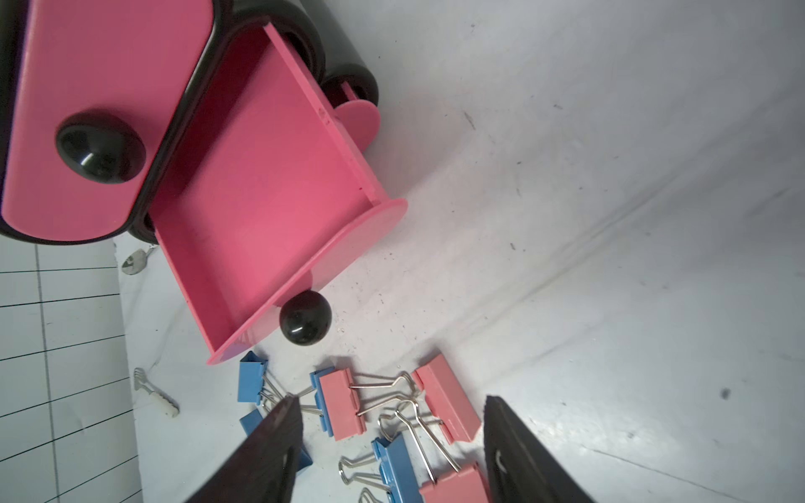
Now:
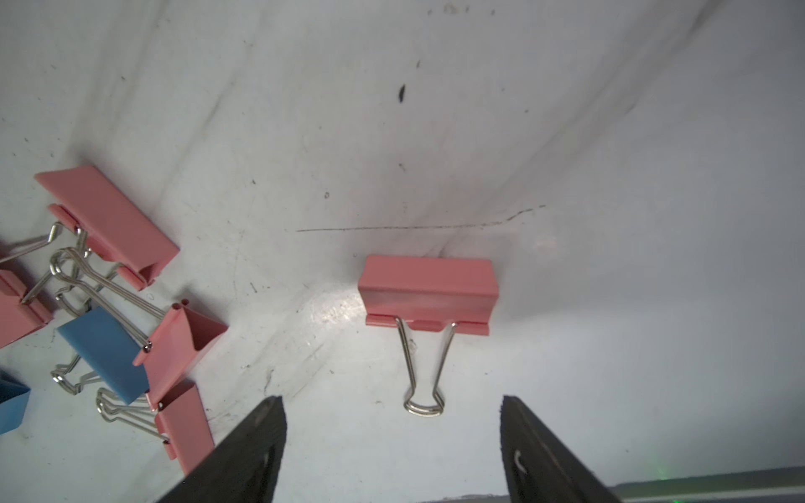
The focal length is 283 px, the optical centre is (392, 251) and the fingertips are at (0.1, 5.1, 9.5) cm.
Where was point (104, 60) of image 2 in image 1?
[477, 306]
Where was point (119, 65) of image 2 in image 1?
[486, 311]
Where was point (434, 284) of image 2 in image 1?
out of view
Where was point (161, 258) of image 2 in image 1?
[476, 431]
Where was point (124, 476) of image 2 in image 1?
out of view
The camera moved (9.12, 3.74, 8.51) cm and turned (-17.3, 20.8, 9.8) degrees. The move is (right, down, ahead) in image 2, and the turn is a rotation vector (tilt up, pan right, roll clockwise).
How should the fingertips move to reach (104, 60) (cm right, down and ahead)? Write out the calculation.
Same point in image 1: (477, 306)
Lens distortion: small
Without the rotation = (477, 306) rotated by (17.3, -20.8, -9.8) degrees = (372, 213)
Parallax in x = 372 − 104 = 268 px
Pixels from centre = 372 − 392 = -20 px
Depth = (focal length × move right − pixels from centre × move ahead) ÷ parallax = (283 × 9.12 − (-20) × 8.51) ÷ 268 = (2580.96 − (-170.2)) ÷ 268 = 2751.16 ÷ 268 = 10.3 cm
Right of the camera ≈ -10.5 cm
Down from the camera ≈ -6.6 cm
Offset = (right, down, depth) − fingertips = (-10.5, -6.6, 10.3) − (0.1, 5.1, 9.5) = (-10.6, -11.7, 0.8) cm
Is that point where the fingertips would close? no
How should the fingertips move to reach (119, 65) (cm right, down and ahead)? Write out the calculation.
Same point in image 1: (486, 311)
Lens distortion: small
Without the rotation = (486, 311) rotated by (17.3, -20.8, -9.8) degrees = (380, 216)
Parallax in x = 380 − 119 = 261 px
Pixels from centre = 380 − 392 = -12 px
Depth = (focal length × move right − pixels from centre × move ahead) ÷ parallax = (283 × 9.12 − (-12) × 8.51) ÷ 261 = (2580.96 − (-102.12)) ÷ 261 = 2683.08 ÷ 261 = 10.3 cm
Right of the camera ≈ -10.0 cm
Down from the camera ≈ -6.4 cm
Offset = (right, down, depth) − fingertips = (-10.0, -6.4, 10.3) − (0.1, 5.1, 9.5) = (-10.1, -11.5, 0.8) cm
Is that point where the fingertips would close? no
